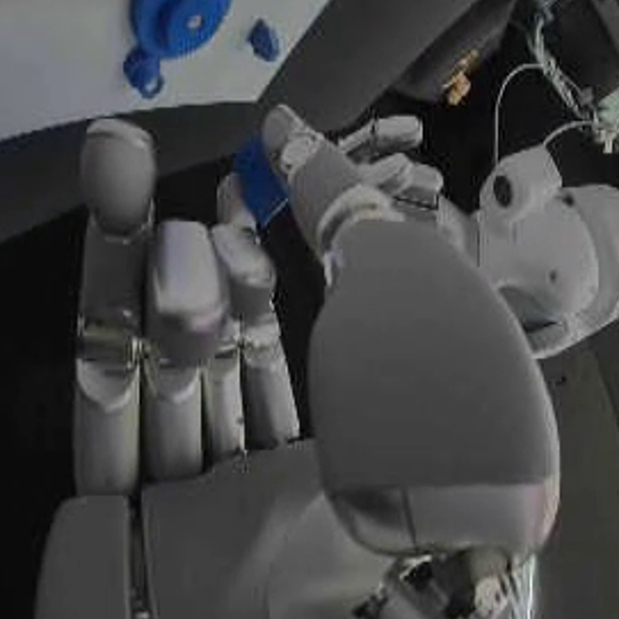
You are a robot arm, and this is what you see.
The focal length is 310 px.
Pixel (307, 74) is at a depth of 31.5 cm.
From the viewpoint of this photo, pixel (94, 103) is 14.1 cm away.
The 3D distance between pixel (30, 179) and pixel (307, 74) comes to 29.5 cm.
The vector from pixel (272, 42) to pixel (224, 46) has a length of 3.6 cm.
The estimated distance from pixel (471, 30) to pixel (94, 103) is 137.0 cm.
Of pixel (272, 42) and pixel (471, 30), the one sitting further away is pixel (471, 30).
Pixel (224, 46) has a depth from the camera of 18.4 cm.
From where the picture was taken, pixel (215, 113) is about 26.0 cm away.
